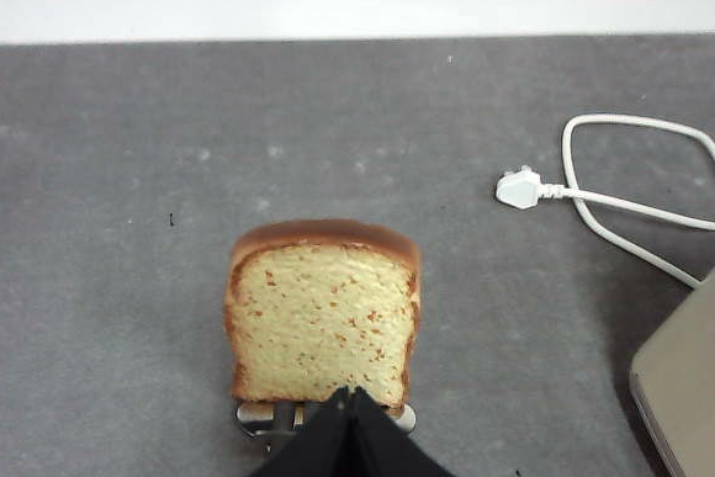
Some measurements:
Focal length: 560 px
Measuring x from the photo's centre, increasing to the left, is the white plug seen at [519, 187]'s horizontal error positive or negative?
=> negative
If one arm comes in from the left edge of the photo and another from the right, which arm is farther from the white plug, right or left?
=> left
